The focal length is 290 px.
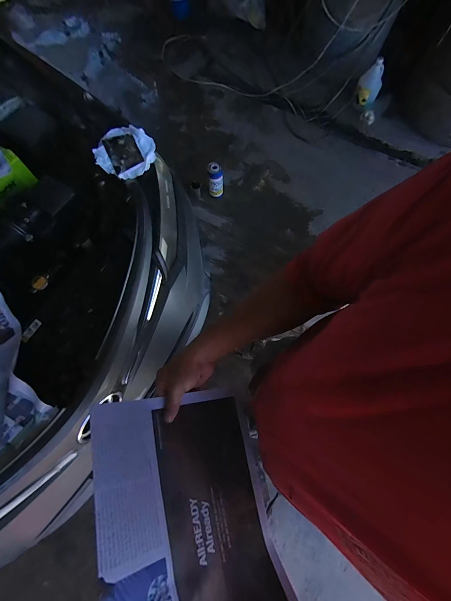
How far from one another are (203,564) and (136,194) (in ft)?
2.750

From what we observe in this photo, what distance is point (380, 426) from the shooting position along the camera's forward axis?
218 mm

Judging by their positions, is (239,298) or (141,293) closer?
(141,293)

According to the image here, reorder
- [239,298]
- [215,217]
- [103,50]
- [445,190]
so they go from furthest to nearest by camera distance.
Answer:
[103,50], [215,217], [239,298], [445,190]

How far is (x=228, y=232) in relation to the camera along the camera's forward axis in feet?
5.461

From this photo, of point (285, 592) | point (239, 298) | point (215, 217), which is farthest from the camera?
point (215, 217)

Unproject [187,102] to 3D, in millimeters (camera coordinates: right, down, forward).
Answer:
(-273, -1427, 2076)

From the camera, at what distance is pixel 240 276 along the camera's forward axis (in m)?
1.567

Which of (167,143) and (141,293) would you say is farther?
(167,143)

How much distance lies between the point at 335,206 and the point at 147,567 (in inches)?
69.49

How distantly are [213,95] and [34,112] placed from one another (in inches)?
56.94

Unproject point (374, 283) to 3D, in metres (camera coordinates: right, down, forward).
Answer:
(0.123, -0.014, 0.239)

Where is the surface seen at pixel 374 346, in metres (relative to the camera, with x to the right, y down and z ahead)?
(0.116, 0.036, 0.226)

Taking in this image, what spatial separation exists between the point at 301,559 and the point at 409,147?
216.7 cm

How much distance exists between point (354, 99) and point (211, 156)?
1021 mm

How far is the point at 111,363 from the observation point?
76.7cm

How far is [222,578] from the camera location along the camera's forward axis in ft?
1.363

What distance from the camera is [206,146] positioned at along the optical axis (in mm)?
1846

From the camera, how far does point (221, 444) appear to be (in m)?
0.510

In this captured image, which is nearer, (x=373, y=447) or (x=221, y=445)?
(x=373, y=447)

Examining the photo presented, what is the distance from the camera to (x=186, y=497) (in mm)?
446

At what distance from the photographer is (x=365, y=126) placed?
183.7 cm

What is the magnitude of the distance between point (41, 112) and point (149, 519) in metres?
1.135
